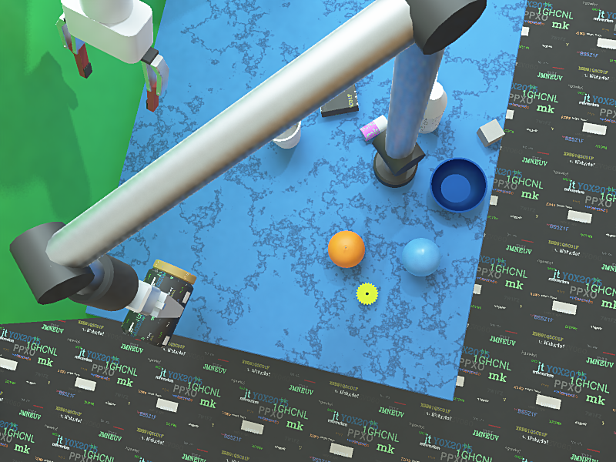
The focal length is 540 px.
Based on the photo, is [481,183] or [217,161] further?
[481,183]

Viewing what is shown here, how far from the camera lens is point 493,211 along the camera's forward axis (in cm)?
170.3

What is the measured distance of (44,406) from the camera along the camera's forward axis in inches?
69.96

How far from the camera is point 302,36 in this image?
1051 millimetres

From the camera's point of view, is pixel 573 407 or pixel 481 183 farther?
pixel 573 407

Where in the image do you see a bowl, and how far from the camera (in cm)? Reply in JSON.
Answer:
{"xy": [458, 185], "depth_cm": 97.9}

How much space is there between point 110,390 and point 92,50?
123.4 cm

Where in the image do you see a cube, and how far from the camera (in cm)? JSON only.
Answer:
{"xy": [490, 132], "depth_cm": 95.7}

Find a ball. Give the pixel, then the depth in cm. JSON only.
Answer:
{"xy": [421, 257], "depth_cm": 90.8}

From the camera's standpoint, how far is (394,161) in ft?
2.811

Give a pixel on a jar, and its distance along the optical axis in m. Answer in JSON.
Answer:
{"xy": [169, 285], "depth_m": 0.837}

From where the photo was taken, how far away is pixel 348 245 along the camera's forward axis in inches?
36.62

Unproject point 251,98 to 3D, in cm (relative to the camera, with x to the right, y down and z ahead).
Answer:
(-4.9, -11.5, 47.0)

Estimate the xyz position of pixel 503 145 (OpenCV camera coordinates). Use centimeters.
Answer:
(62.5, -27.1, 172.5)

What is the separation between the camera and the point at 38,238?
1.800 feet

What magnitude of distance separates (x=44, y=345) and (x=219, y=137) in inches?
63.64

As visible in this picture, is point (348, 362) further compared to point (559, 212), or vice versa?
point (559, 212)

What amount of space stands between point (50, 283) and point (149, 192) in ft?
0.475

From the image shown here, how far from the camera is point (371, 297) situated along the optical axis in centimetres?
96.6

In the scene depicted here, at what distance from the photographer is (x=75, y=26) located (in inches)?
26.46

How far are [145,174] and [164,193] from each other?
0.086 feet
